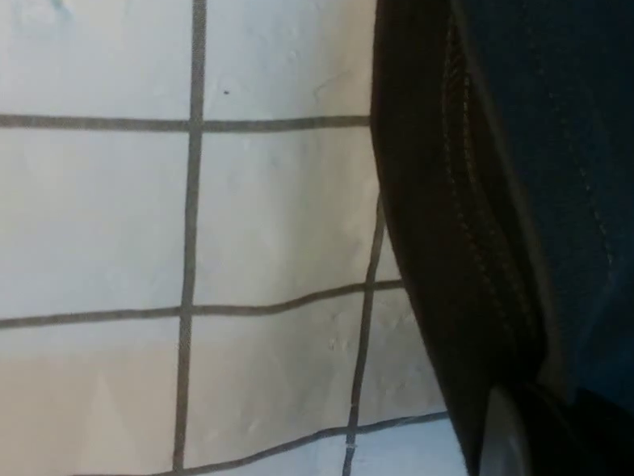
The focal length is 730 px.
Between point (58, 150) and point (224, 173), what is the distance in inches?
1.28

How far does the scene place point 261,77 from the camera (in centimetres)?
14.3

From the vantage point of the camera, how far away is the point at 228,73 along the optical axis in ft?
0.46

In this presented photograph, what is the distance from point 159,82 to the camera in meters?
0.13

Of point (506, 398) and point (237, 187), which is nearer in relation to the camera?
point (506, 398)

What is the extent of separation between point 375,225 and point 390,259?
10 millimetres

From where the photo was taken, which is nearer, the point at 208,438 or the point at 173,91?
the point at 173,91

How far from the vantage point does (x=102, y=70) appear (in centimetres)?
12.9

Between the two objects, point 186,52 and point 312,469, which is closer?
point 186,52

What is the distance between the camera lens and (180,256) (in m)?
0.15

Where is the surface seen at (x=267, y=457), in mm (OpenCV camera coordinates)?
(-12, 53, 175)

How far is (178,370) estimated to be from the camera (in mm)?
157

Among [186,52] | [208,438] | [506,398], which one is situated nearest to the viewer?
[506,398]

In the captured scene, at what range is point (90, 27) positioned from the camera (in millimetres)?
126

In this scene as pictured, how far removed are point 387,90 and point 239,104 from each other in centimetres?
3.1

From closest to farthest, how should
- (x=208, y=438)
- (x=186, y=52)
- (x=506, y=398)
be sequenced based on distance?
(x=506, y=398) < (x=186, y=52) < (x=208, y=438)

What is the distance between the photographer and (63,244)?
137 millimetres

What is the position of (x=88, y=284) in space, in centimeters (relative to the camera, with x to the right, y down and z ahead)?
(-4.5, 0.9, 14.2)

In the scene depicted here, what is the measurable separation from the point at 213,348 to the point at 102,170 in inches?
1.86

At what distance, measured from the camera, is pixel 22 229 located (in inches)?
5.22

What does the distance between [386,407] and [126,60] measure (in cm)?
10.7

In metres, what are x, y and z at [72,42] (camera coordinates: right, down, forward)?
(-0.043, -0.034, 0.125)

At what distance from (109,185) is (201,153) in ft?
0.06
